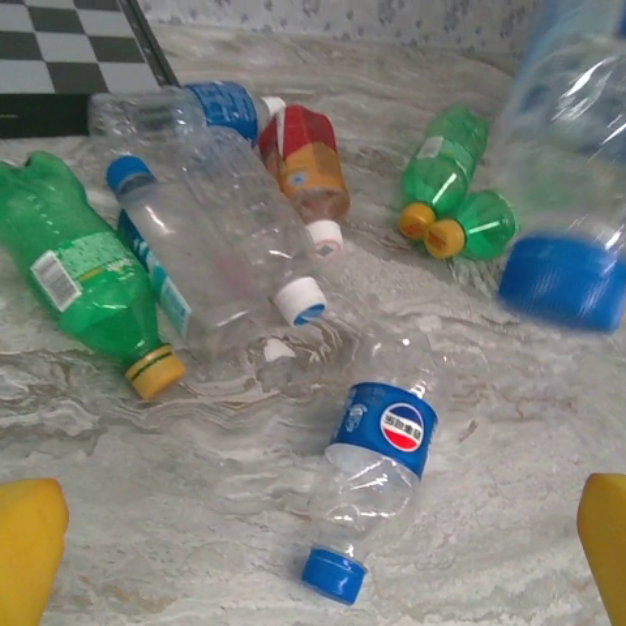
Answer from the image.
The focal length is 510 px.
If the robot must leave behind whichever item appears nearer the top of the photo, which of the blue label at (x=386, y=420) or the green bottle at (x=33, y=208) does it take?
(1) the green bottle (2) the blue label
2
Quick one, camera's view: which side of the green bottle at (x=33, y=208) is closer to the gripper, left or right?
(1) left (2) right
2
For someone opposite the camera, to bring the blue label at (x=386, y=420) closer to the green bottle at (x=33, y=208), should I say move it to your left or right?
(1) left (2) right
2
